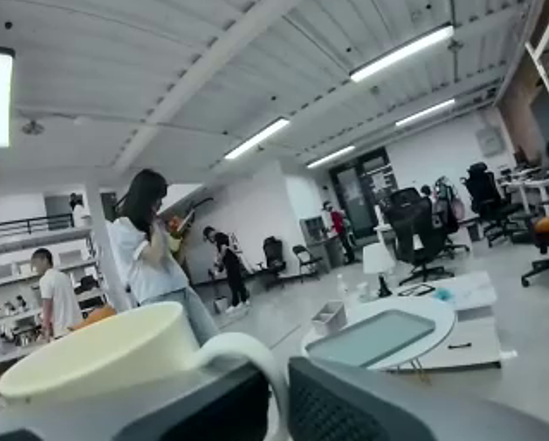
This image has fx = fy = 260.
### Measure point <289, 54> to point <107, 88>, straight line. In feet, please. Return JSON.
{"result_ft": 6}

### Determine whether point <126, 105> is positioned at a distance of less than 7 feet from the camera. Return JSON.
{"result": false}

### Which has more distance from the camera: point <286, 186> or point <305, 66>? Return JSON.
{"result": "point <286, 186>"}

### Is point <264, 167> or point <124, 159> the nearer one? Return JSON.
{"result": "point <124, 159>"}

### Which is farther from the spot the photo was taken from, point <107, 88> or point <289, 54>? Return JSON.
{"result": "point <289, 54>"}

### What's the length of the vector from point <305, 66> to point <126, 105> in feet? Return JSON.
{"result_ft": 7}

